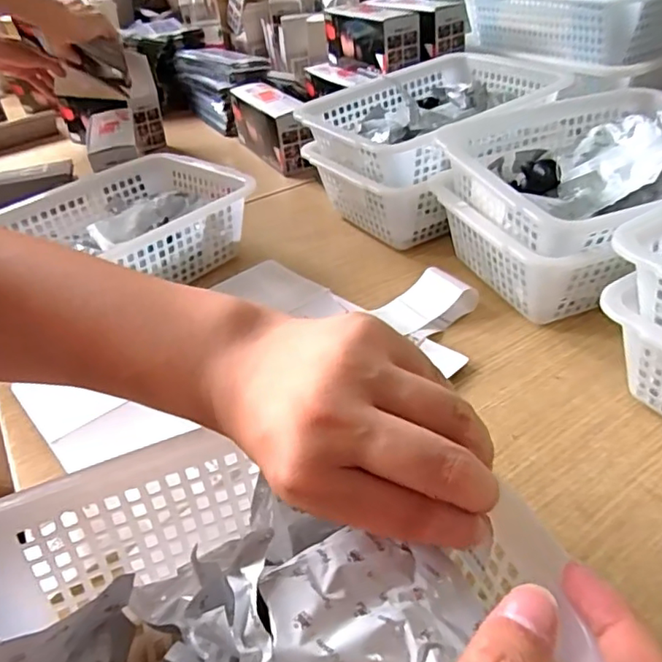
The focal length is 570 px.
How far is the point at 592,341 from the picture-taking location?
495 millimetres

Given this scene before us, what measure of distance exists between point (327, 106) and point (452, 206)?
25.4cm

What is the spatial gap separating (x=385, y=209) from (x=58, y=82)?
79.4 cm

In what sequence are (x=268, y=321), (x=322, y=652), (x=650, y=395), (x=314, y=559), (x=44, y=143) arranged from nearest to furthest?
1. (x=322, y=652)
2. (x=314, y=559)
3. (x=268, y=321)
4. (x=650, y=395)
5. (x=44, y=143)

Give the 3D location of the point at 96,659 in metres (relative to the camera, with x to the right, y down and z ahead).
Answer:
(-0.113, 0.158, 0.278)

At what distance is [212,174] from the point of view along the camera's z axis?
0.685m

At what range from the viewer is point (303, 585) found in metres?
0.240

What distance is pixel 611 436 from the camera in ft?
1.338

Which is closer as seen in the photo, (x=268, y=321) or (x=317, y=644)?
(x=317, y=644)

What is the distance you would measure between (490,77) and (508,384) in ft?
1.517

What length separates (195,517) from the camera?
335 mm

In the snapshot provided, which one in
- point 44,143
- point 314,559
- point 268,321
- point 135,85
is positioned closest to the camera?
point 314,559

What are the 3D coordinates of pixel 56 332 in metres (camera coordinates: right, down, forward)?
(-0.150, 0.001, 0.314)

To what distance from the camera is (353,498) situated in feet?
0.736

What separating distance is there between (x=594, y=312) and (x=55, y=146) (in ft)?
3.371

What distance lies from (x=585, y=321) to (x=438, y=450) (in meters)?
0.357

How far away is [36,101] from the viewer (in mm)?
1291

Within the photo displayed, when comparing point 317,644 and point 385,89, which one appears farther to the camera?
point 385,89

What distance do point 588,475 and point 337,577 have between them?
0.218 metres

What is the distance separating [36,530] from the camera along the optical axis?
0.299 meters

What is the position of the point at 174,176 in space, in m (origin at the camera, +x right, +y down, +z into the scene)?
(-0.198, -0.196, 0.723)

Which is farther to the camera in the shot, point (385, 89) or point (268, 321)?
point (385, 89)

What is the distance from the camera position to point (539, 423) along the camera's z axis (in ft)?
1.394
